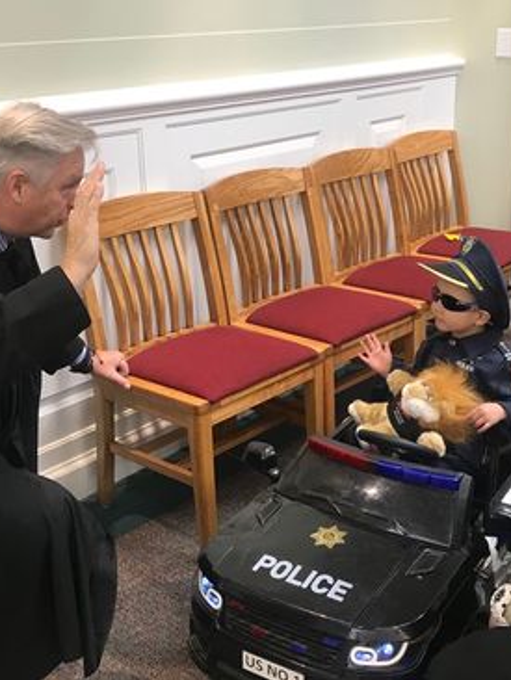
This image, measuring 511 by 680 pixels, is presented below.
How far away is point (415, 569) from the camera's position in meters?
1.84

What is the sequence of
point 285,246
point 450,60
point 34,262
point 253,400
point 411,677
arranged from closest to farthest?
1. point 411,677
2. point 34,262
3. point 253,400
4. point 285,246
5. point 450,60

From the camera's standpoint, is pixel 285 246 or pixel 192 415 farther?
pixel 285 246

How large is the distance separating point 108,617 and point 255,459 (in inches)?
18.3

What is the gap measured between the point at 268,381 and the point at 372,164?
1.32 meters

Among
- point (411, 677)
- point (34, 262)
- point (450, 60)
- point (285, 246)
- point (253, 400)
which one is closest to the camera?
point (411, 677)

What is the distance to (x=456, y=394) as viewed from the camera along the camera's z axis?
2.16 metres

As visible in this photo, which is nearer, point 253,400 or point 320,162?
point 253,400

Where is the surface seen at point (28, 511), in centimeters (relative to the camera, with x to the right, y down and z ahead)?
(-43, 32, 183)

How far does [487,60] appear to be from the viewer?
13.1 ft

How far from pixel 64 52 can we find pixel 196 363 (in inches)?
35.8

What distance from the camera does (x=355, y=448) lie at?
2.10m

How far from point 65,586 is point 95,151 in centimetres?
113

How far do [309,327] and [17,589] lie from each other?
4.07 ft

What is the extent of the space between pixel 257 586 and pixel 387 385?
722 mm

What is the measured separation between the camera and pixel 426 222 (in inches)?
149

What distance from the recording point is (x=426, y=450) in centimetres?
210

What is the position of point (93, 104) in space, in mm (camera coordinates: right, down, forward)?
(-436, -635, 2554)

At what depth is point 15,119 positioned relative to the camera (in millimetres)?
1777

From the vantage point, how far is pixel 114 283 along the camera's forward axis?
2651 mm

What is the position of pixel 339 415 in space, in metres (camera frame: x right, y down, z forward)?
(0.29, 0.26, 3.33)

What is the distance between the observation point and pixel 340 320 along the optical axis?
2850 millimetres

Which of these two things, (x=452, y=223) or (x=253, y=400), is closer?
(x=253, y=400)
